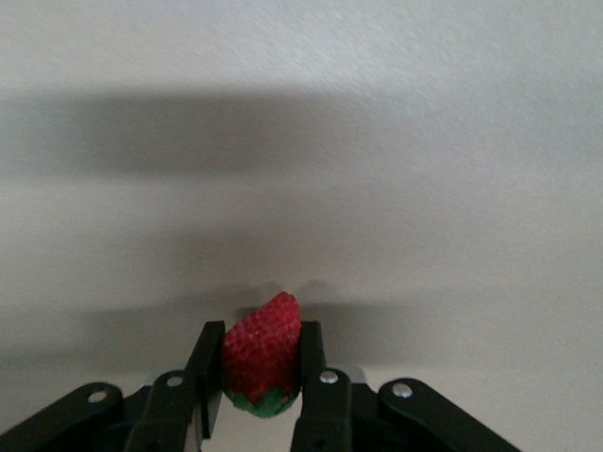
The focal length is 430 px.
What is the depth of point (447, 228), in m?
0.159
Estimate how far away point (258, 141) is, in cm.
15.1
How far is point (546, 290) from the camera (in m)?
0.165
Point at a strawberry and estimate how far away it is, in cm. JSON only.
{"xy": [259, 347], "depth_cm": 13.1}
